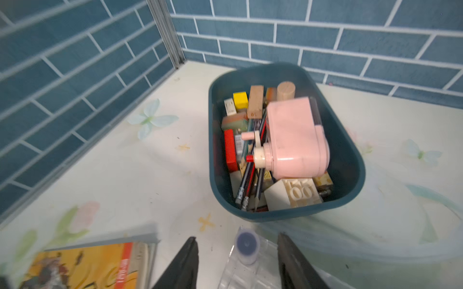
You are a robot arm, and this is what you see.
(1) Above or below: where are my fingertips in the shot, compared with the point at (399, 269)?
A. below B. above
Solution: B
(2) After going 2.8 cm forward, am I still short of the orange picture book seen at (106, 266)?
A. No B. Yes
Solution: B
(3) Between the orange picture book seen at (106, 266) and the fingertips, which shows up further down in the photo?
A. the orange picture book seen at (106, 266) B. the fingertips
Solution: A
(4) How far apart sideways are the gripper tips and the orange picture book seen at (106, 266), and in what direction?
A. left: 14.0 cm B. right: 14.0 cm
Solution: A
